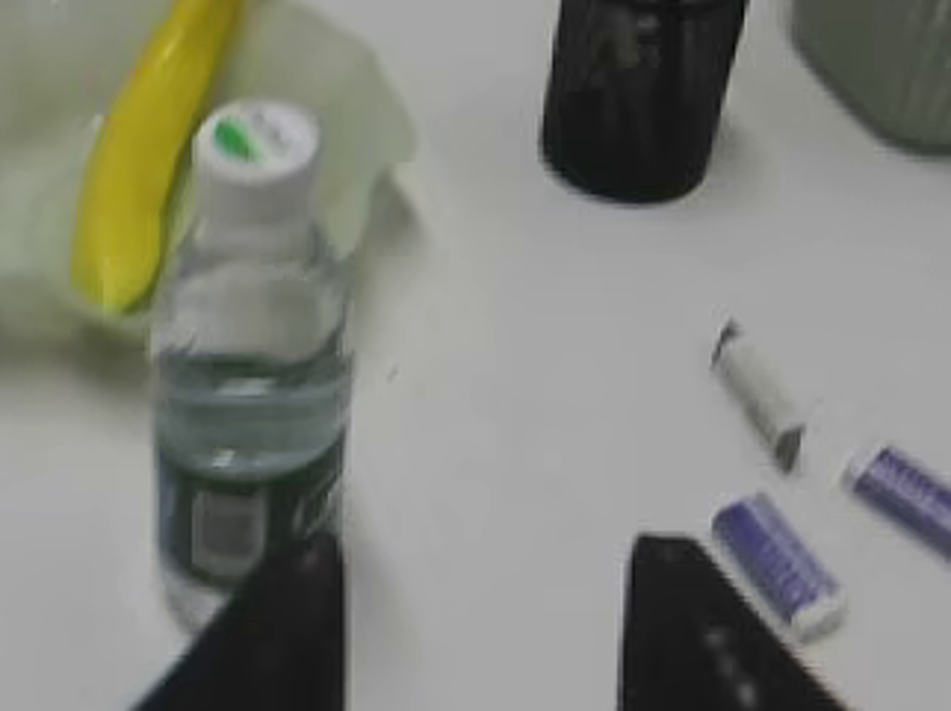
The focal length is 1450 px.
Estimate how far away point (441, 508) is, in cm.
47.8
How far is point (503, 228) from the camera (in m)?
0.585
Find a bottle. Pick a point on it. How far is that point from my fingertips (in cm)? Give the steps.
Where the fingertips would meet: at (483, 674), depth ≈ 12.0 cm
Bottle: at (255, 376), depth ≈ 39.4 cm
Forward = object depth − fingertip depth = 39.4 − 12.0 = 27.4 cm
Right of the fingertips ≈ -5.6 cm
Down from the fingertips ≈ 0.0 cm
Distance = √(forward² + right² + down²) = √(27.4² + (-5.6)² + 0.0²) = 28.0 cm
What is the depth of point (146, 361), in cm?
51.8
